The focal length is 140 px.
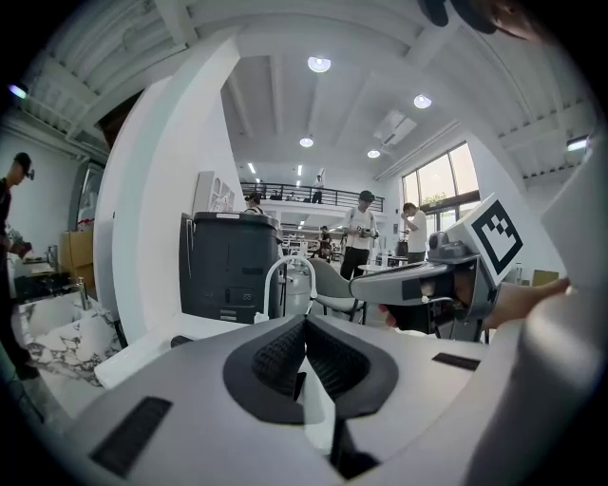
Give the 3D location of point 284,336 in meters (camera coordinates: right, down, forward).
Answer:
(-0.011, 0.056, 0.078)

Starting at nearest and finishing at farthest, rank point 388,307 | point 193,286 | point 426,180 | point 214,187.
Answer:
point 388,307, point 193,286, point 214,187, point 426,180

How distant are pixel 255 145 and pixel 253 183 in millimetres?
1616

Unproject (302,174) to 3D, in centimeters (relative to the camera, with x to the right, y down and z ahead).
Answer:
(-1.8, -309.2, 594.3)

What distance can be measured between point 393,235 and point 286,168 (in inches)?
219.50

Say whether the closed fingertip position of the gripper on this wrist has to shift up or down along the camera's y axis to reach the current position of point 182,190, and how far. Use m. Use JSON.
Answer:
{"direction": "up", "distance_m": 0.738}

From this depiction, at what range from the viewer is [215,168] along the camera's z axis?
7.092 feet

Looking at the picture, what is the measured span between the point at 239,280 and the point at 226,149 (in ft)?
9.901

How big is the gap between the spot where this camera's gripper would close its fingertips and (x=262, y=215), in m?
0.726

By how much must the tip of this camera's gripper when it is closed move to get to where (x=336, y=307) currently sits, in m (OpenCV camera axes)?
(0.248, 0.425, 0.910)

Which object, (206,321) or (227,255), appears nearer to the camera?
(206,321)

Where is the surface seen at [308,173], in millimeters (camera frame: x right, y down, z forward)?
(232, -3128, 5921)

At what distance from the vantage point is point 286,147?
5074mm

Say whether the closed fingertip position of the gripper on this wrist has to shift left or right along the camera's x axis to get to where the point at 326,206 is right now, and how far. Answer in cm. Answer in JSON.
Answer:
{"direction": "right", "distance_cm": 99.4}

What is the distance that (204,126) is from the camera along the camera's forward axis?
5.023 ft

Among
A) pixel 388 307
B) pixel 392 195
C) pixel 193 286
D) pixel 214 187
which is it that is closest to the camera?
pixel 388 307

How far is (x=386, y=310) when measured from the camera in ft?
0.483

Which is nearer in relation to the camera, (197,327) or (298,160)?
(197,327)

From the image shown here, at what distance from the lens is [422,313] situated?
0.417 feet

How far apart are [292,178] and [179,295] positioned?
6401 millimetres

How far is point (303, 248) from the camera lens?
19.672 feet

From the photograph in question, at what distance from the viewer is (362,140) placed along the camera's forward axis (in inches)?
182.46

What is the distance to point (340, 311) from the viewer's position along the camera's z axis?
3.378ft

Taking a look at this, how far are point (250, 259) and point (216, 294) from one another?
297 millimetres

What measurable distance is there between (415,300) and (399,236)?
22.049 ft

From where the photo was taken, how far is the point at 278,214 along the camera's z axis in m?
5.898

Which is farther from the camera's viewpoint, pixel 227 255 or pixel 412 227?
pixel 412 227
